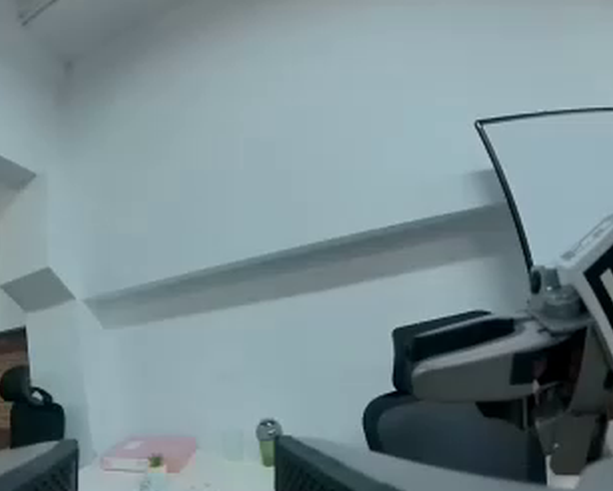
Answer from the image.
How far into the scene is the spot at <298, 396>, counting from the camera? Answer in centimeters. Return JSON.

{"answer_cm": 112}

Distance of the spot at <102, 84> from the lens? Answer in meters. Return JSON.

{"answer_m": 1.38}

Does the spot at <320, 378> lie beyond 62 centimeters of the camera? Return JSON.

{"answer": true}

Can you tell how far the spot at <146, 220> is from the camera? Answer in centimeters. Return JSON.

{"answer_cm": 115}

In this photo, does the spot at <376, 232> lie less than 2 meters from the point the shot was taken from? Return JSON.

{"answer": true}

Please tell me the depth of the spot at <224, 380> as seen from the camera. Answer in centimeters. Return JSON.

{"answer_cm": 114}

